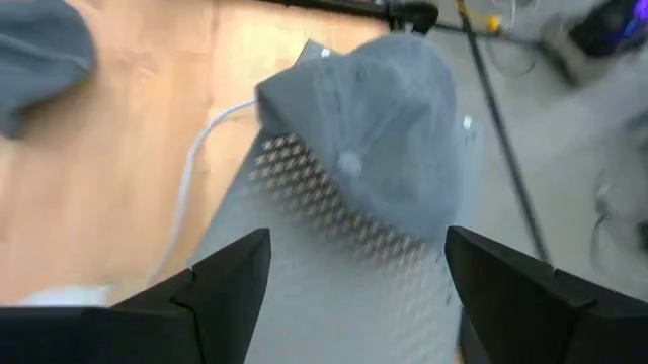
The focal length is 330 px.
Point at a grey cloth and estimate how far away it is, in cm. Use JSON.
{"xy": [366, 102], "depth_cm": 19.8}
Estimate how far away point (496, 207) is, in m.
1.648
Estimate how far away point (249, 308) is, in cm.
8.5
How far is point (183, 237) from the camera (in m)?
0.360
